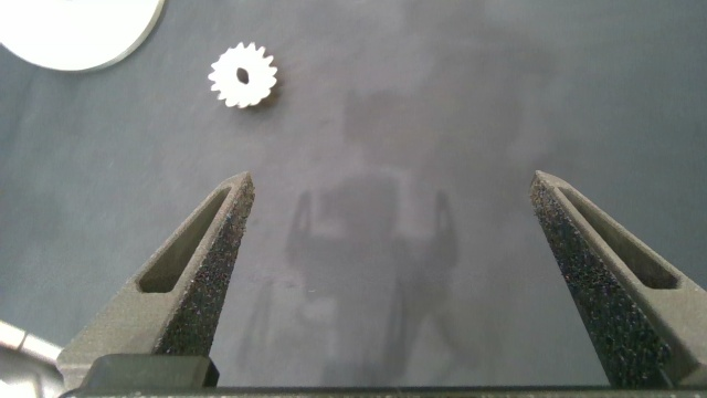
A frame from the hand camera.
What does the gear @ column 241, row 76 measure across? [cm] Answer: 4.3 centimetres
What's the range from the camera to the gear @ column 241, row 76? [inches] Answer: 10.0 inches
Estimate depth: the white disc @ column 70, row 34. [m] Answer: 0.268 metres
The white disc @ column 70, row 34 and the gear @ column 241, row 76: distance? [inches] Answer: 5.5 inches
